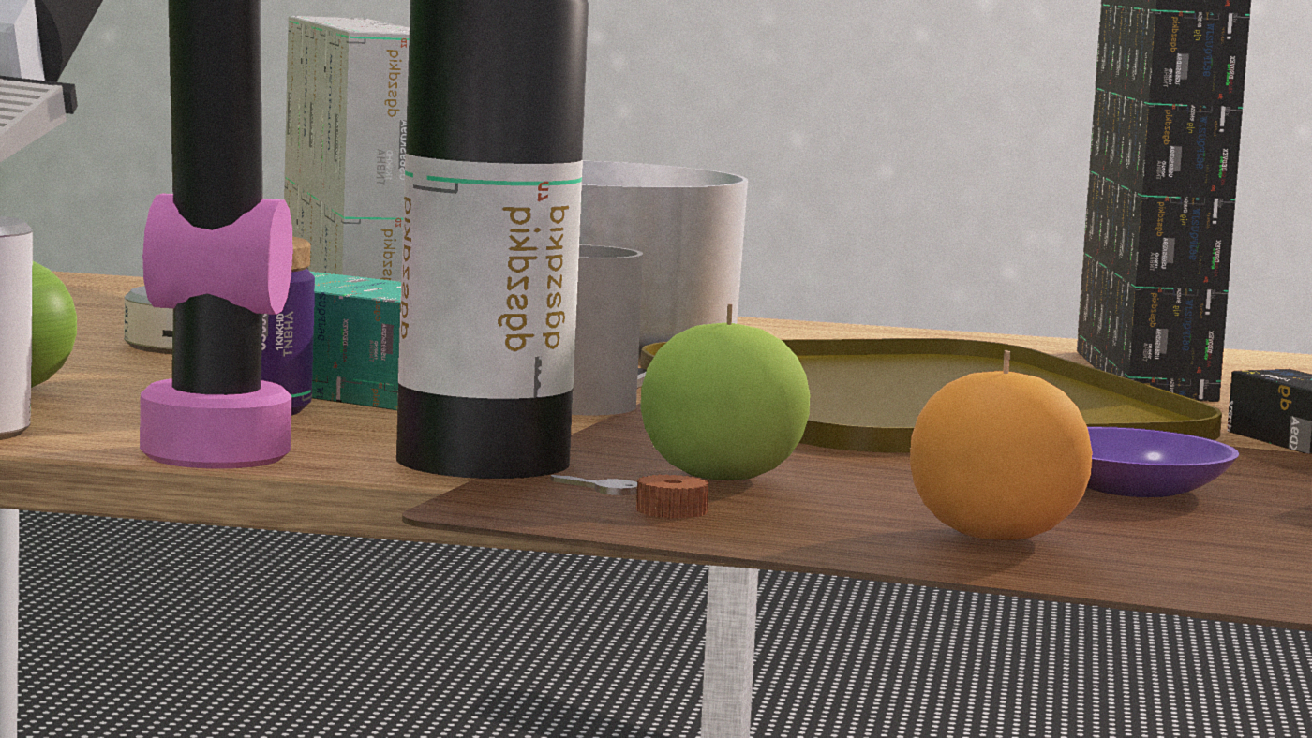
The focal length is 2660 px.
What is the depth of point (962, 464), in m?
1.19
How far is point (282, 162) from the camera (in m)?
5.23
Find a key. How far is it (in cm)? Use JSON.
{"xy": [601, 485], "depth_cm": 128.5}
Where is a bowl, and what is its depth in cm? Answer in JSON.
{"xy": [1154, 451], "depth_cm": 139.4}
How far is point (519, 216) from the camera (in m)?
1.29
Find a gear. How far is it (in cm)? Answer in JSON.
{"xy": [672, 496], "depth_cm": 123.3}
